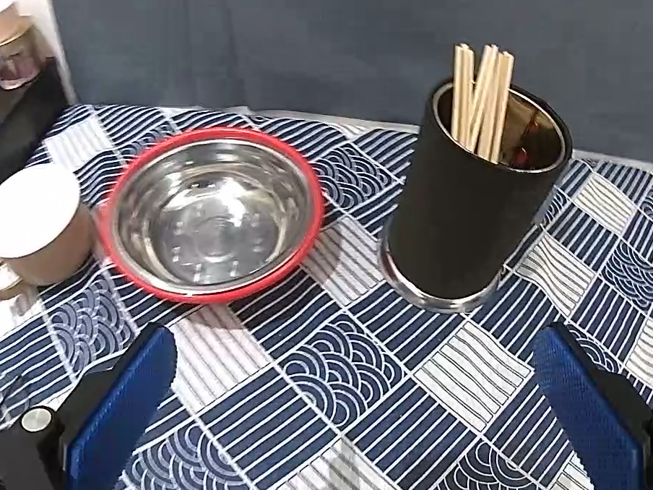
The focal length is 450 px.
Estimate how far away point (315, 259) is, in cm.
38.2
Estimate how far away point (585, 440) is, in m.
0.08
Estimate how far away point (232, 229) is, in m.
0.38
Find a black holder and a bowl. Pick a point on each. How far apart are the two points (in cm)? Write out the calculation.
Black holder: at (464, 212), depth ≈ 29.0 cm
Bowl: at (211, 215), depth ≈ 38.1 cm
Offset in the image plane ≈ 19.9 cm
Depth offset = 38.1 − 29.0 = 9.1 cm
Distance = √(offset in the image plane² + depth offset²) = √(19.9² + 9.1²) = 21.9 cm
